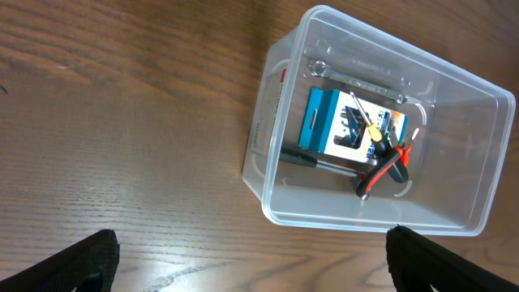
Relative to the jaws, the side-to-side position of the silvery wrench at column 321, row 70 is 75mm right.
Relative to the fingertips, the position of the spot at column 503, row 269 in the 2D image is lower.
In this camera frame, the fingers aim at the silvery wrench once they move up.
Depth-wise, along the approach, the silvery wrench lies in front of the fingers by 267mm.
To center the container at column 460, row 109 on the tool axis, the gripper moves 282mm right and 43mm down.
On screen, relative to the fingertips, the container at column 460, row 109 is higher.
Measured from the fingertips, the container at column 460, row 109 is 405mm away.
